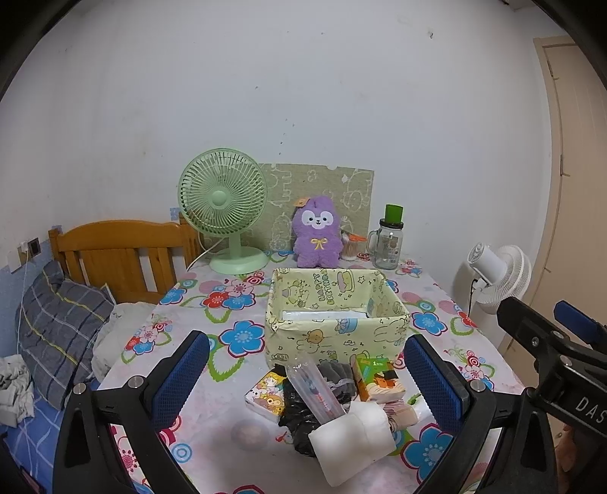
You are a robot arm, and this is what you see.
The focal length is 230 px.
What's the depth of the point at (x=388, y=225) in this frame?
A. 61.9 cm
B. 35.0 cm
A
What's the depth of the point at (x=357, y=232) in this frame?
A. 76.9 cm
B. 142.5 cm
A
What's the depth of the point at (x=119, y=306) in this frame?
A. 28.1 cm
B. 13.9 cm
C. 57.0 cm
C
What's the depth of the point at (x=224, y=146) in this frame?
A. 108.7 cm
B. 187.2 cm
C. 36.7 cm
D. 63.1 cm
D
